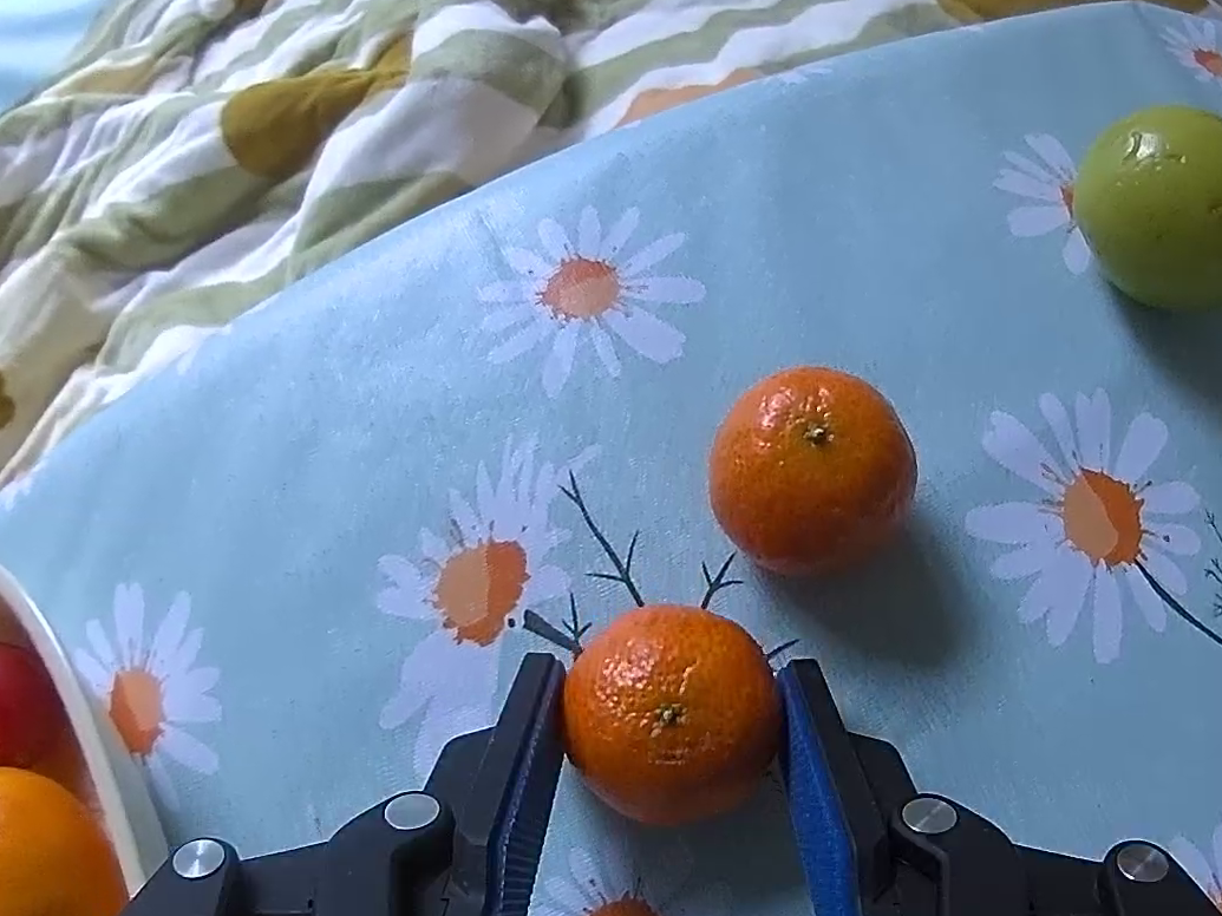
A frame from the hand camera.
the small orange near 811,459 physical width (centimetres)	3.5
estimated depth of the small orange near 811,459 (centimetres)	11.6
